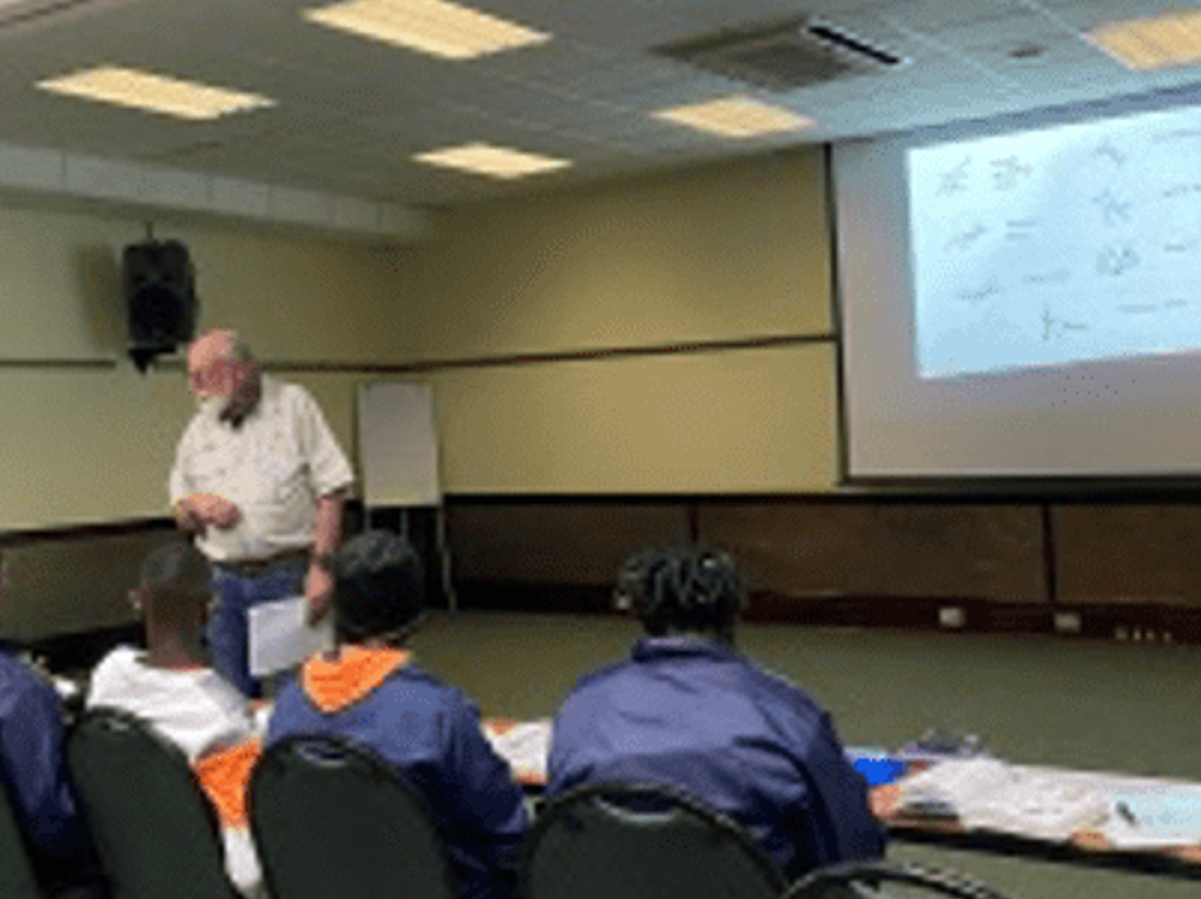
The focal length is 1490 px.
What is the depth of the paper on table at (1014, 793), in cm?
238.9
